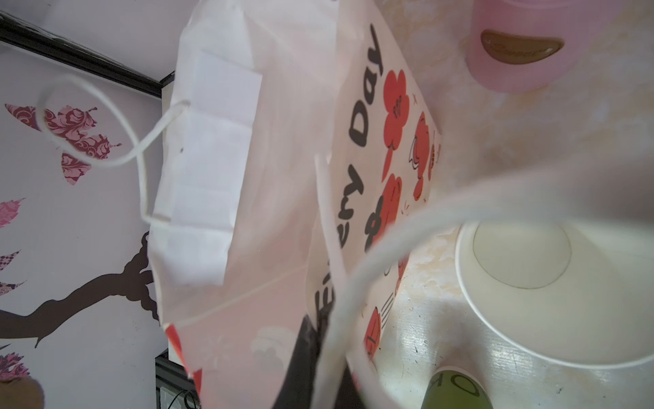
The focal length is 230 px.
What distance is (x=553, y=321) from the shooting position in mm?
145

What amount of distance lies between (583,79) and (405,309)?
30.8 cm

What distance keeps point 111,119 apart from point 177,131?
2.226ft

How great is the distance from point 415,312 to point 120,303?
708mm

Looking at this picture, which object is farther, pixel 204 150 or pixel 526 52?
pixel 526 52

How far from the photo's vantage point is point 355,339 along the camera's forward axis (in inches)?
2.93

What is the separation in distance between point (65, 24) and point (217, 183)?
0.678 meters

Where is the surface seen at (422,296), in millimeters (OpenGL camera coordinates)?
(138, -127, -303)

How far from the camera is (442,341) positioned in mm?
290

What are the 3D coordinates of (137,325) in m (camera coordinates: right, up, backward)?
(-0.481, -0.330, -0.613)

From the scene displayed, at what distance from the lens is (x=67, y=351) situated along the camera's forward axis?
50.7cm

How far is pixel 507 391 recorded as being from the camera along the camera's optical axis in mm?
257

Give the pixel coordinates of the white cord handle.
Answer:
(353, 283)

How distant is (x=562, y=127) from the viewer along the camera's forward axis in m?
0.240

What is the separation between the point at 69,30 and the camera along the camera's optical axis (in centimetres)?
50.9

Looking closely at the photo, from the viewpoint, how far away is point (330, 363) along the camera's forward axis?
0.067 m

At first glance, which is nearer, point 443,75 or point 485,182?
point 485,182

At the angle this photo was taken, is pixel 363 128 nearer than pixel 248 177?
Yes
